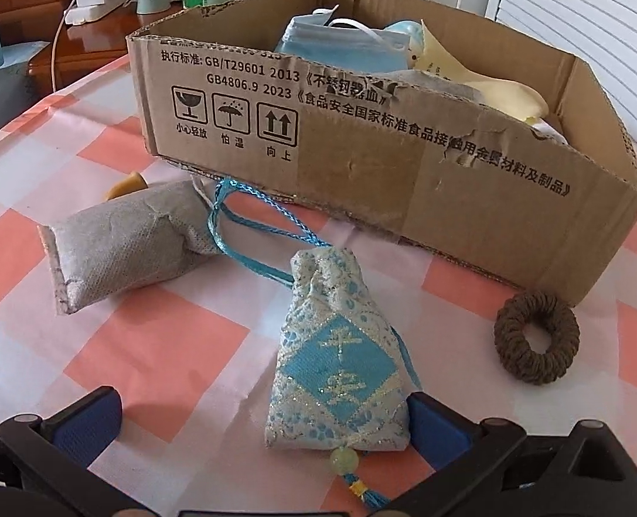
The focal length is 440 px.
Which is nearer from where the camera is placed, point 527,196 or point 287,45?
point 527,196

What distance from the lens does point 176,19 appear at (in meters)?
0.21

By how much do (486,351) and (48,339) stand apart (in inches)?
7.18

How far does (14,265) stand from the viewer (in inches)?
6.91

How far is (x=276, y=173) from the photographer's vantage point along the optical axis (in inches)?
8.19

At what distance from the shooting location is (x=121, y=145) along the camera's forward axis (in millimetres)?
248

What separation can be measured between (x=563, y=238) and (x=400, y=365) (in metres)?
0.09

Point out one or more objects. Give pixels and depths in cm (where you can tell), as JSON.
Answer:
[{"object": "grey pouch", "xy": [126, 242], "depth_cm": 16.6}, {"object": "blue-and-white sachet", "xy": [337, 366], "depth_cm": 14.0}, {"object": "brown hair tie", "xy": [537, 336]}, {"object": "cardboard box", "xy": [395, 125], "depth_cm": 16.7}]

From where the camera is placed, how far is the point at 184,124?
20.8 cm

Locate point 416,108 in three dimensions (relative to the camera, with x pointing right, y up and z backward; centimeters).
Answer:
(3.8, 5.7, -15.8)

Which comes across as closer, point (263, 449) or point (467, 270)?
point (263, 449)

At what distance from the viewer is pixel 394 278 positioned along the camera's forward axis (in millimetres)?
194

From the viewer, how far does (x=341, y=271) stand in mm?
161

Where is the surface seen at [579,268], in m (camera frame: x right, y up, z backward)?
(0.116, -0.002, -0.169)

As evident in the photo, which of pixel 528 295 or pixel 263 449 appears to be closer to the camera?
pixel 263 449

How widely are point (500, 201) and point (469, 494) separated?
0.13m

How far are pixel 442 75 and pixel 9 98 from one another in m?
0.58

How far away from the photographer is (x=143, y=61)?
19.0 centimetres
